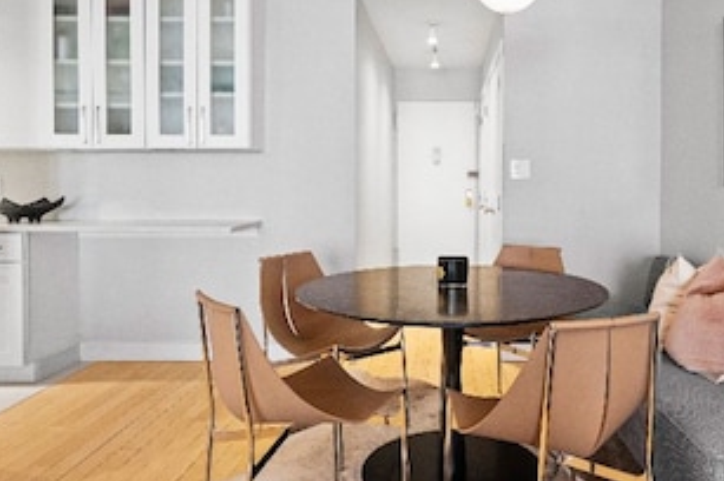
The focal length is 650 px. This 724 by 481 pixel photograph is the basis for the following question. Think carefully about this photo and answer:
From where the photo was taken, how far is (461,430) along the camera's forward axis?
1.87 metres

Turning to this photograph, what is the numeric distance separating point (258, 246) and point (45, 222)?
1224 millimetres

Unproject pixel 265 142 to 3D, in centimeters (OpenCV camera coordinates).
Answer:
(-59, -65, 432)

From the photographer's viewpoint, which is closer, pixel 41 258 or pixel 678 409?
pixel 678 409

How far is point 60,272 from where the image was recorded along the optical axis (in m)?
4.37

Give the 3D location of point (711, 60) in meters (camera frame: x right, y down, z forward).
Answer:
(1.87, -0.96, 3.15)

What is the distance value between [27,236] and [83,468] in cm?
162

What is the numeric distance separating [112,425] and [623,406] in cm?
255

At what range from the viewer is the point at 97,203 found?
445 cm

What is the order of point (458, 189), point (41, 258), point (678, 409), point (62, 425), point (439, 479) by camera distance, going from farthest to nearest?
point (458, 189) > point (41, 258) > point (62, 425) > point (439, 479) > point (678, 409)

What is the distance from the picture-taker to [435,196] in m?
7.38

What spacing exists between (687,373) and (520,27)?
2.54m

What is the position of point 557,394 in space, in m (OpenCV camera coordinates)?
(0.52, 0.40, 1.65)

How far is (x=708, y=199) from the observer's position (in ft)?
10.5

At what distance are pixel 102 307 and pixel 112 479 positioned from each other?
1.96 meters

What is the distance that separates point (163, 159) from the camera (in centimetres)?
439

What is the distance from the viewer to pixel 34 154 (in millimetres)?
4494

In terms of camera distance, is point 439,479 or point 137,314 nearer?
point 439,479

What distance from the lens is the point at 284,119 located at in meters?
4.29

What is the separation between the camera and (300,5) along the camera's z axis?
4218 mm

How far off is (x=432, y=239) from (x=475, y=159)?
105 centimetres

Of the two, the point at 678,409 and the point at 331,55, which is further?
the point at 331,55

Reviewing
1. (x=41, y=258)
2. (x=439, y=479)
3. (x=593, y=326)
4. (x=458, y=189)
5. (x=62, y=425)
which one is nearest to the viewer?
(x=593, y=326)
